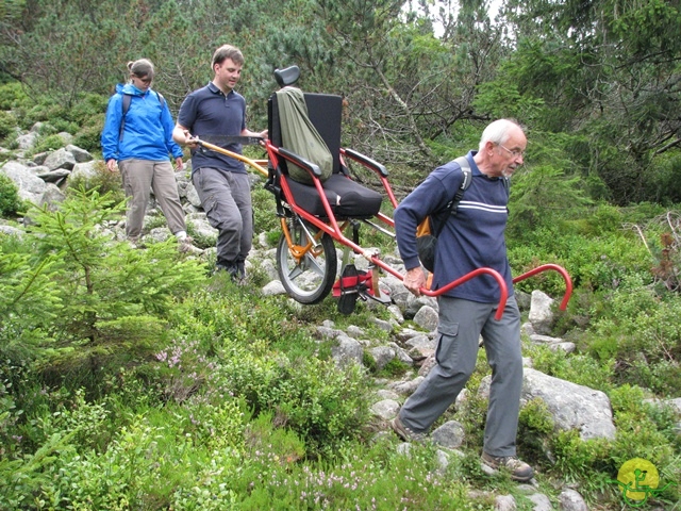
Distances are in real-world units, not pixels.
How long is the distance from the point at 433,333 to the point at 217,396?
3.21m

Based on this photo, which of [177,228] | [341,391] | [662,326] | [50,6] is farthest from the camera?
[50,6]

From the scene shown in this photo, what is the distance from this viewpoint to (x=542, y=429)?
15.1 ft

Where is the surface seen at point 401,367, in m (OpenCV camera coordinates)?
(0.58, 1.06, 6.09)

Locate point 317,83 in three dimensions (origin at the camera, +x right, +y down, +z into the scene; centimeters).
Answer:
(-40, -303, 1141)

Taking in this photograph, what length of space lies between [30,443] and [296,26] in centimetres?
1035

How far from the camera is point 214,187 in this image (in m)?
6.61

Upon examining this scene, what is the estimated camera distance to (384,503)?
3484 millimetres

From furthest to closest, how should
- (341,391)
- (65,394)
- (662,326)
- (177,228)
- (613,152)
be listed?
(613,152) → (177,228) → (662,326) → (341,391) → (65,394)

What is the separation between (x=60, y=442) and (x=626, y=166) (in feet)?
32.9

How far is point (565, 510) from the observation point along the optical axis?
13.4 feet

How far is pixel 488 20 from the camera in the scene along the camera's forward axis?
1285 centimetres

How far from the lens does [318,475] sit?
3725 millimetres

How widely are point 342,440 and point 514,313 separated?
147cm

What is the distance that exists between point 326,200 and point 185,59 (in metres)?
13.5

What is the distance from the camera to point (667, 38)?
9234 mm

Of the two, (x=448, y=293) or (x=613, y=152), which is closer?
(x=448, y=293)

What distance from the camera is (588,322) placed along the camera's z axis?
23.6ft

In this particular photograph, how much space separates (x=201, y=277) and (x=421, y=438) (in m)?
1.87

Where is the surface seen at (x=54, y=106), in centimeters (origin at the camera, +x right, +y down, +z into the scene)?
(-866, -450, 1964)

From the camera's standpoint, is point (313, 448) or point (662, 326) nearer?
point (313, 448)

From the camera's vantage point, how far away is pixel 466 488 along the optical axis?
3.71m

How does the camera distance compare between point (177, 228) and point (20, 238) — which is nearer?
point (20, 238)
